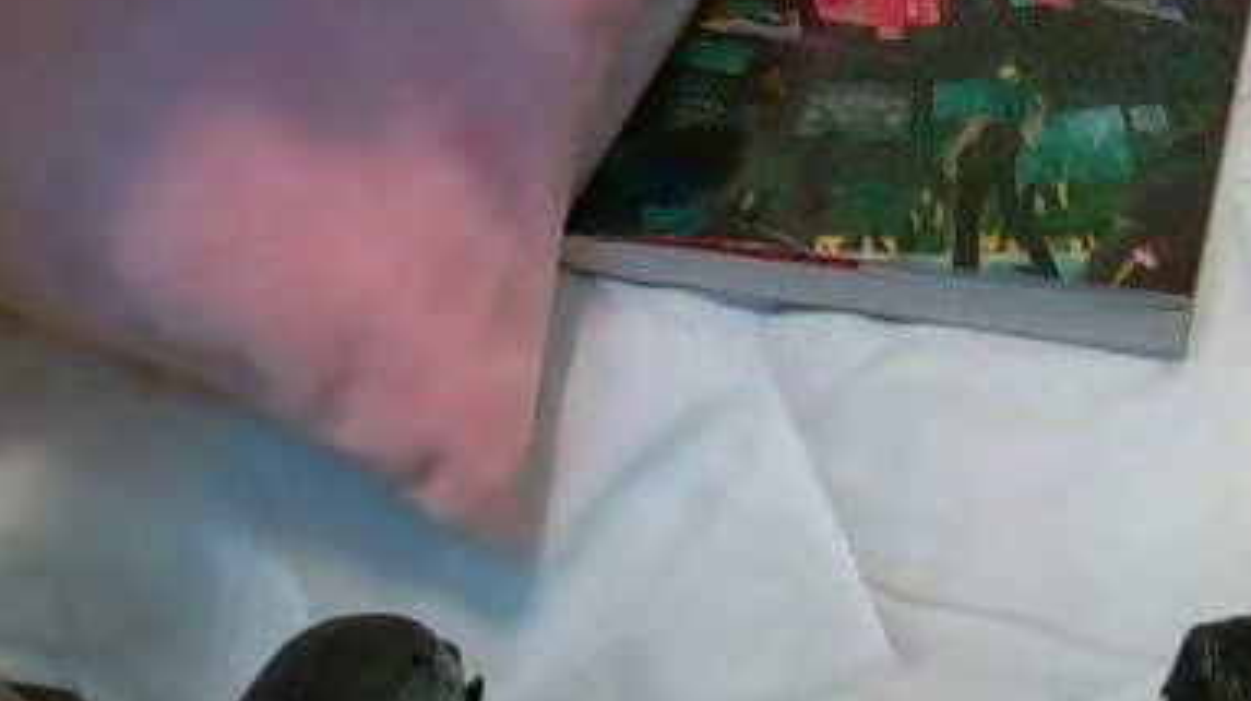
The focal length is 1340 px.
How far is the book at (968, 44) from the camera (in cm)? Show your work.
Actual size ~ 13.4 cm
Endpoints: (696, 10), (1235, 79)
Apparent size = sqrt((1235 - 696)**2 + (79 - 10)**2) = 543 px
Distance from the camera = focal length * actual size / apparent size = 1340 * 13.4 / 543 = 33.1 cm
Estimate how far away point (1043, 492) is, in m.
0.26
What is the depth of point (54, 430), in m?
0.32
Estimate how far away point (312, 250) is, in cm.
24.5
